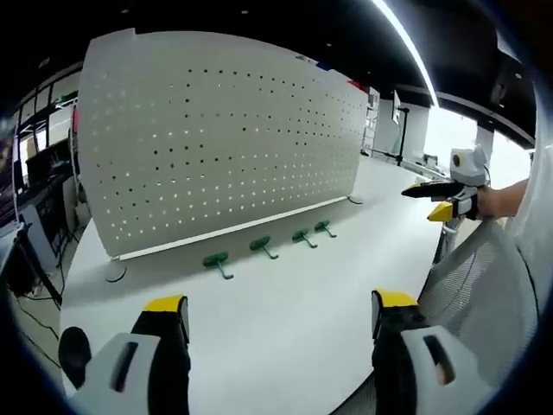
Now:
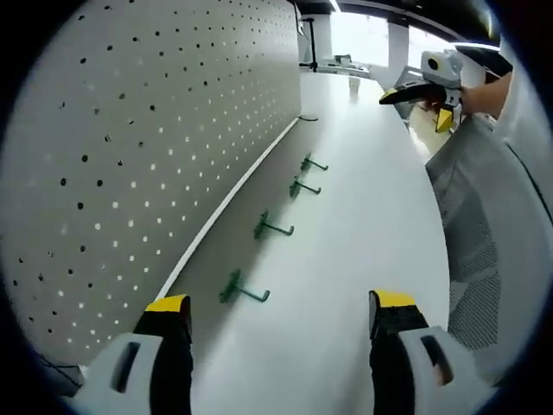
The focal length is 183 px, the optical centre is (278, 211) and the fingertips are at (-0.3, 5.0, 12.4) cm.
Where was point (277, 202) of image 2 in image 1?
[281, 240]
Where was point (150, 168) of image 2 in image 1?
[215, 173]
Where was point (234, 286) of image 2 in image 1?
[217, 262]
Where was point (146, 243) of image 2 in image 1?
[190, 209]
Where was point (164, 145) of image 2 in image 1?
[228, 167]
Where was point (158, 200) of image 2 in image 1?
[210, 192]
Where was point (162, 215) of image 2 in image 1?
[207, 202]
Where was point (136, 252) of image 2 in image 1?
[182, 208]
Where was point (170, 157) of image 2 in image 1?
[228, 175]
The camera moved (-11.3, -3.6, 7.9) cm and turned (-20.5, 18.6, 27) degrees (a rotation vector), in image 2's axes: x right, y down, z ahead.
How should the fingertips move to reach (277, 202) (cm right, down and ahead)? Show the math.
Match in image 1: (281, 240)
Lens distortion: small
Corrected for the turn = (281, 240) rotated by (20.5, -18.6, -27) degrees = (219, 185)
Disparity in x = 219 − 277 = -58 px
Pixels from centre = 219 − 278 = -59 px
Depth = (focal length × move right − pixels from centre × move ahead) / disparity = (183 × (-11.3) − (-59) × 7.9) / (-58) = (-2067.9 − (-466.1)) / (-58) = -1601.8 / (-58) = 27.6 cm
Right of the camera = (x − centre x) × depth / focal length = (277 − 278) × 27.6 / 183 = -0.2 cm
Down from the camera = (y − centre y) × depth / focal length = (202 − 211) × 27.6 / 183 = -1.4 cm
Offset = (right, down, depth) − fingertips = (-0.2, -1.4, 27.6) − (-0.3, 5.0, 12.4) = (0.1, -6.4, 15.2) cm
Between the fingers? no
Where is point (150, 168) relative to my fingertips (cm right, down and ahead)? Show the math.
Match in image 1: (215, 173)
Lens distortion: too large to triangulate
Depth by eye ≈ 14.0 cm
Right of the camera ≈ -12.2 cm
Down from the camera ≈ -4.1 cm
Offset = (right, down, depth) − fingertips = (-12.2, -4.1, 14.0) − (-0.3, 5.0, 12.4) = (-11.9, -9.1, 1.6) cm
Between the fingers? no
